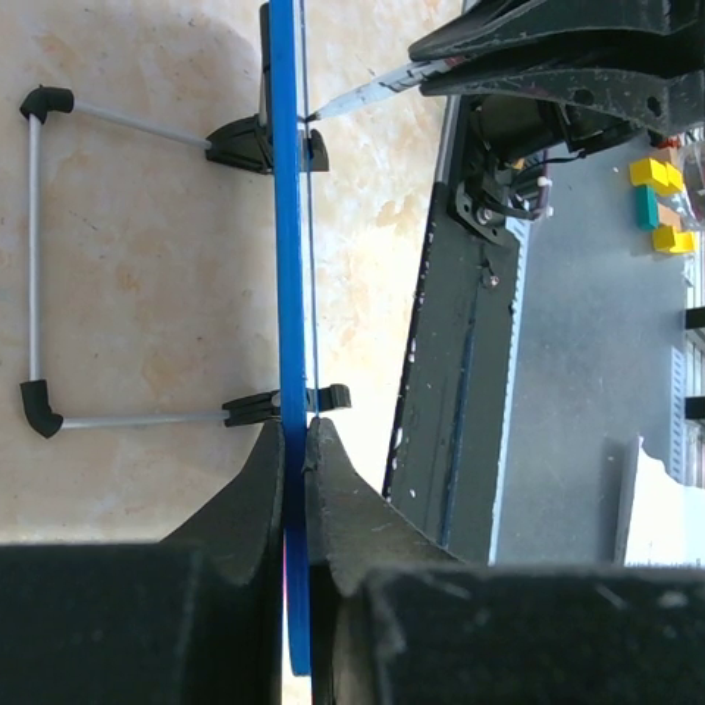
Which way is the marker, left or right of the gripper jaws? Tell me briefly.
Horizontally, the marker is offset from the gripper to the right.
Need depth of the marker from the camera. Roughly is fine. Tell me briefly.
The camera is separated from the marker by 29 cm.
